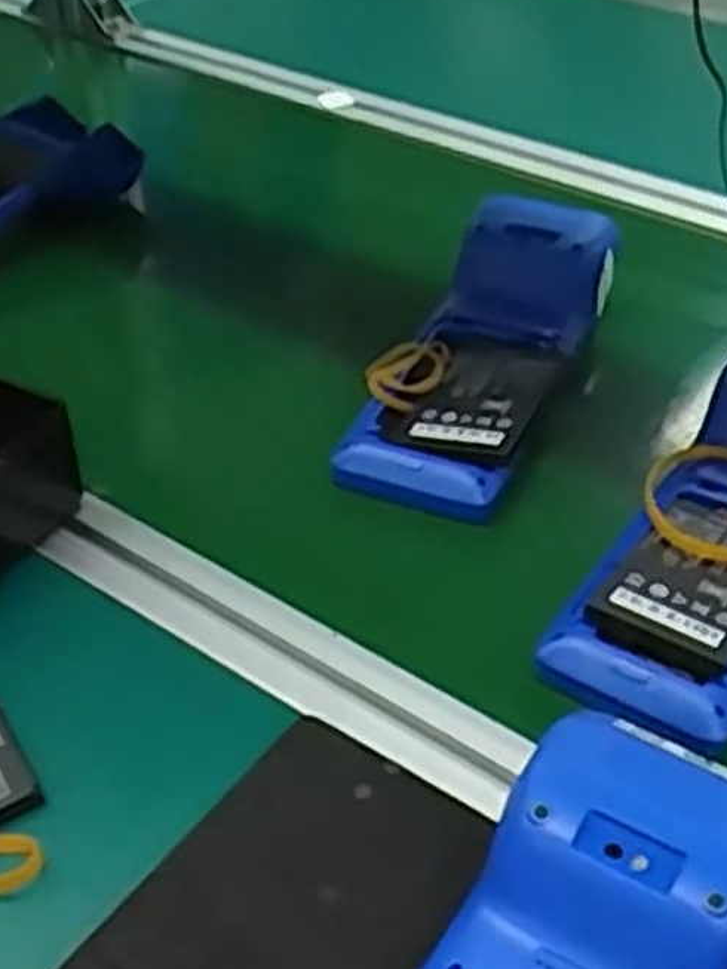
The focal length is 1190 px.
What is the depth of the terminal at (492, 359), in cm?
60.1
